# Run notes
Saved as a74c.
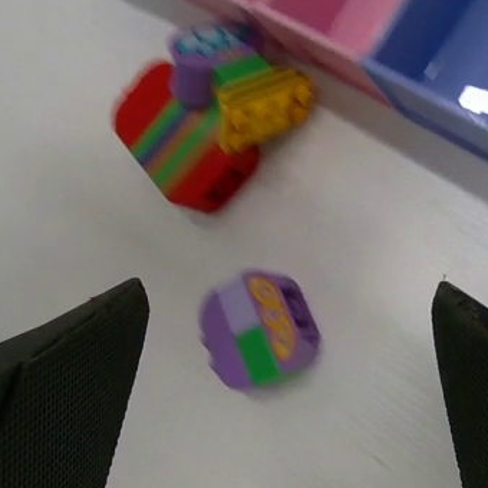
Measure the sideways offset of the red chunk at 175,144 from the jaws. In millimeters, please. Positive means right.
-84
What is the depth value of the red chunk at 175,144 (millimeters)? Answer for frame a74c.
370
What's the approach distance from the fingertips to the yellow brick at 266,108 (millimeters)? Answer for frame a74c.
183
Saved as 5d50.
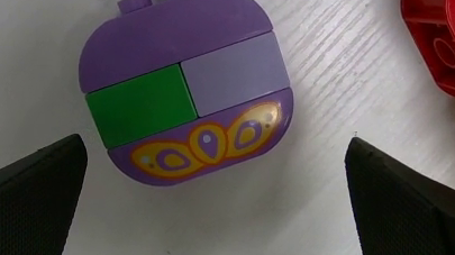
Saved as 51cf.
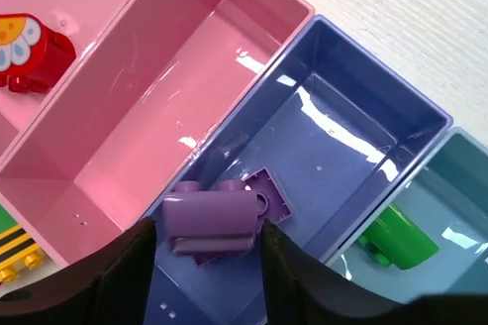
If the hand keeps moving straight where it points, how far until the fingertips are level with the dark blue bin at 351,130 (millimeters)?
89
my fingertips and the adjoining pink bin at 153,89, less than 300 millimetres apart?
Yes.
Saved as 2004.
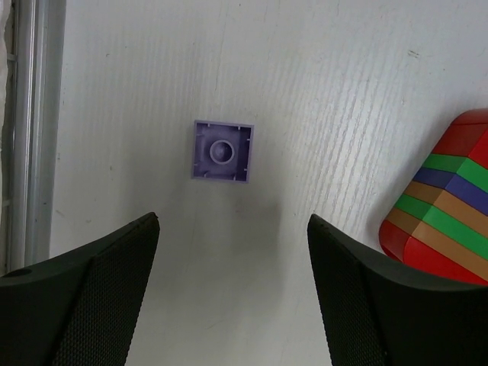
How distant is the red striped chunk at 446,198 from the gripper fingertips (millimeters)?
111
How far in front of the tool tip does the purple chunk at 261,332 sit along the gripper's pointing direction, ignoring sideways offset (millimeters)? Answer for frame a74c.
78
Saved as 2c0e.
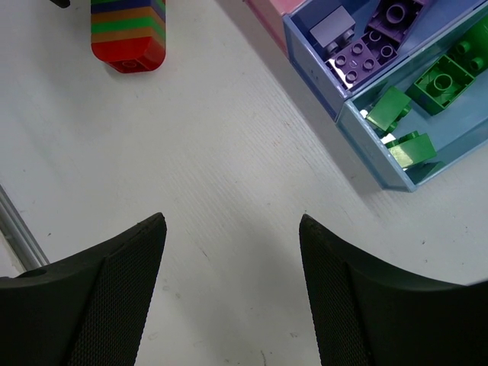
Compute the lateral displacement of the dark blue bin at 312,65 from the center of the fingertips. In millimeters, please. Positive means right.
56
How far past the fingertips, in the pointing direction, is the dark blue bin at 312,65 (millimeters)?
127
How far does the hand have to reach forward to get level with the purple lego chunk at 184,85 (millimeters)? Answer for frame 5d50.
11
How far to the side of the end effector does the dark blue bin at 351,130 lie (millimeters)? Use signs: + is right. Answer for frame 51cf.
82
